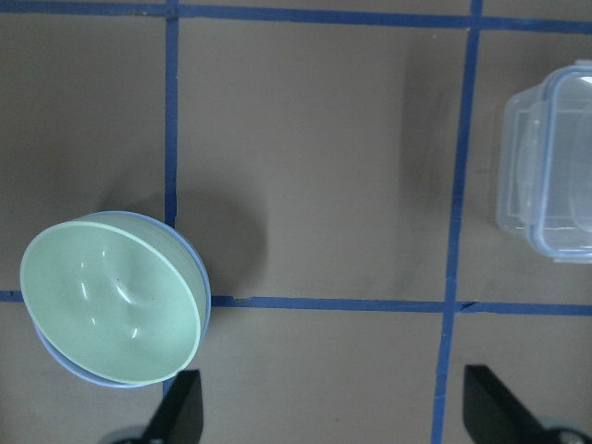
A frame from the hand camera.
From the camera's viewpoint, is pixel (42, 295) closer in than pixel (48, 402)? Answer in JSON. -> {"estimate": true}
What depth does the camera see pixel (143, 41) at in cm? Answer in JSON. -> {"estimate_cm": 34}
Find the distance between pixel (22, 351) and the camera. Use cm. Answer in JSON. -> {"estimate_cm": 38}
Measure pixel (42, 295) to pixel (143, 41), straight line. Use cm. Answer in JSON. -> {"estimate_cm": 21}
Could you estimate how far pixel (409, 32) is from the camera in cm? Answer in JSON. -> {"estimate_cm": 34}
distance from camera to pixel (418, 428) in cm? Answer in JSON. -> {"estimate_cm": 39}
